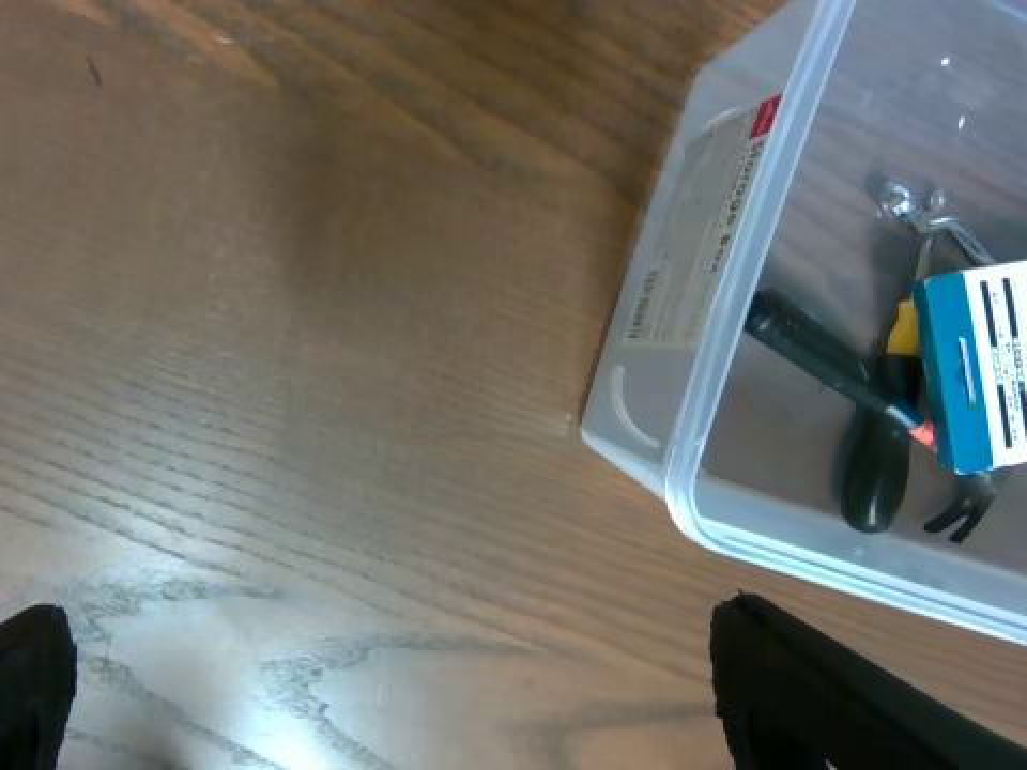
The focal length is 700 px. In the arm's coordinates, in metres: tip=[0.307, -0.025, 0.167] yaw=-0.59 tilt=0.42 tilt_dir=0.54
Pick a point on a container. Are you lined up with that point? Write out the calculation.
Container: at (936, 93)
Going straight down, the gripper lands at: (330, 436)
Error right in the image ≈ 0.260 m
Error up in the image ≈ 0.147 m
Image right, in the arm's axes = (cos(yaw), sin(yaw)) = (cos(-0.59), sin(-0.59)) = (0.831, -0.556)
Image up, in the arm's axes = (-sin(yaw), cos(yaw)) = (0.556, 0.831)
Move = error right × image right + error up × image up = 0.260 × (0.831, -0.556) + 0.147 × (0.556, 0.831) = (0.298, -0.022) m
Target = tip + move = (0.307, -0.025) + (0.298, -0.022) = (0.605, -0.047) m
Distance to move = √(0.298² + (-0.022)²) = 0.299 m
Lined up (within 0.02 m)? 0.299 ≥ 0.02, so no
